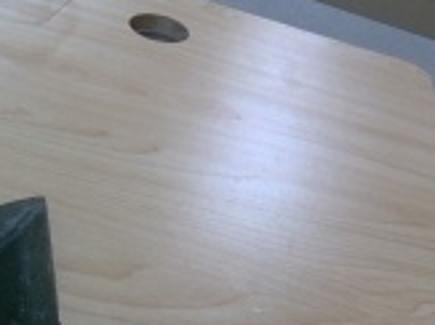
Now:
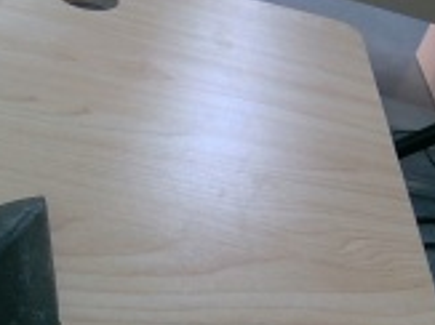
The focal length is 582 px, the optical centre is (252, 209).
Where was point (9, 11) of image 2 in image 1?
[82, 41]
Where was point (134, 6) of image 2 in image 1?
[204, 40]
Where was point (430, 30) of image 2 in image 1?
out of view
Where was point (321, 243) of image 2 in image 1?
[393, 305]
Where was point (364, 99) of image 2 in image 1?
[434, 148]
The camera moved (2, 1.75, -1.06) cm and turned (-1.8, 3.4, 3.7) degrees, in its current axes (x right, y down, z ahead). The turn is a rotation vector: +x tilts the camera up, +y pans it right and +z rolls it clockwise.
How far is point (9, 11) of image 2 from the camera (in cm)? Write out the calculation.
In image 1: (82, 41)
Lens distortion: small
Without the rotation = (82, 41) rotated by (1.8, -3.4, -3.7) degrees = (31, 30)
Shift in x = 31 - 9 = 22 px
Pixels from centre = 31 - 252 = -221 px
Depth = (focal length · move right - pixels from centre · move ahead) / shift = (582 · 2 - (-221) · (-1.06)) / 22 = (1164 - 234.26) / 22 = 929.74 / 22 = 42.3 cm
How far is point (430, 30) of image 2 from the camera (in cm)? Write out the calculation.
In image 1: out of view, so can't triangulate
Estimated depth ≈ 184.0 cm
